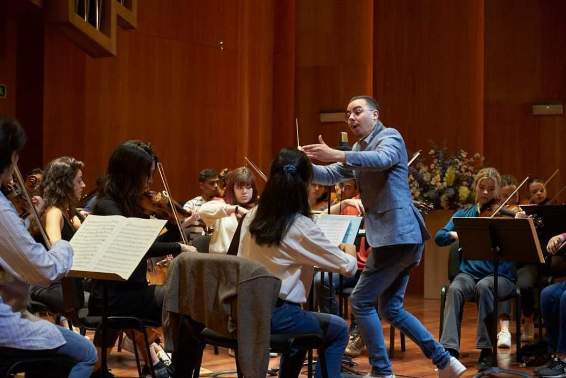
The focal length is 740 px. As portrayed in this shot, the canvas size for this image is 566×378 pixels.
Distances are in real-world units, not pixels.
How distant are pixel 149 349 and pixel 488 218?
77.3 inches

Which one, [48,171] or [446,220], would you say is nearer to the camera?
[48,171]

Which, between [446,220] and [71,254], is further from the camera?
[446,220]

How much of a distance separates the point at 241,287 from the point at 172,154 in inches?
242

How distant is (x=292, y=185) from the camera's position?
313 cm

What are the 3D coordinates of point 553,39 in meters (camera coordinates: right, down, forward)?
(3.14, -1.73, 8.62)

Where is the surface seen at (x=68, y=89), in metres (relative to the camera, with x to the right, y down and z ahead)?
(-2.25, -1.04, 7.80)

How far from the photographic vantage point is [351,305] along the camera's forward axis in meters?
3.91

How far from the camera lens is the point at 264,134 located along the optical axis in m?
10.0

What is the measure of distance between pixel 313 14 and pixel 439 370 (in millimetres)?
6199

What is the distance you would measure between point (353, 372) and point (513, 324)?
235 cm

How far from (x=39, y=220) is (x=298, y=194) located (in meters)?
1.07

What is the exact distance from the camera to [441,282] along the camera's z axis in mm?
7746

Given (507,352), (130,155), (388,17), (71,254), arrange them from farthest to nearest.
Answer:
(388,17), (507,352), (130,155), (71,254)

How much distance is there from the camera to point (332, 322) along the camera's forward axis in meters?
3.17

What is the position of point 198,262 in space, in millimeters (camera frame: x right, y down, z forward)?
(-336, 289, 2941)

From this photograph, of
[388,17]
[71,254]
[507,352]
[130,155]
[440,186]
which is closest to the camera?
[71,254]

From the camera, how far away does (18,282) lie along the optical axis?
2453 millimetres

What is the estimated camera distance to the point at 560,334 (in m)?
4.30

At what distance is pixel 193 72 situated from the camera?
8.95 metres

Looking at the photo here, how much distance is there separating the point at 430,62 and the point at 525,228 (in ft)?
15.6

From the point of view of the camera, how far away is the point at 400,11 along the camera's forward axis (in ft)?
28.6

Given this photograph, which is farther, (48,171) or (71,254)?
(48,171)
